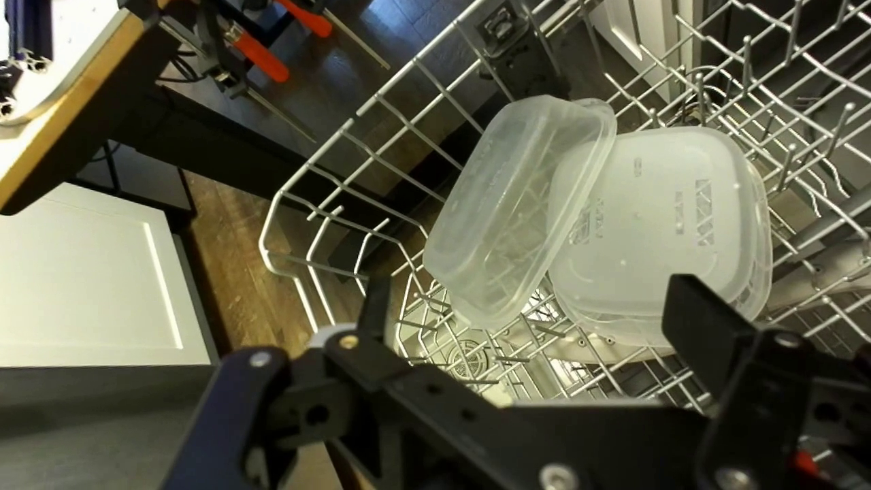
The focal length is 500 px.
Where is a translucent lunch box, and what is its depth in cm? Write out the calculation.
Pixel: (503, 211)
Endpoints: (461, 173), (569, 233)
Apparent size = √((569 − 461)² + (233 − 173)²) = 124 px
Real size ≈ 10.9 cm
Distance = focal length × real size / apparent size = 500 × 10.9 / 124 = 44.0 cm
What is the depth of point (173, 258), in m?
1.386
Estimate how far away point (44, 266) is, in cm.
104.8
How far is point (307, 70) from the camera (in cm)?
161.5
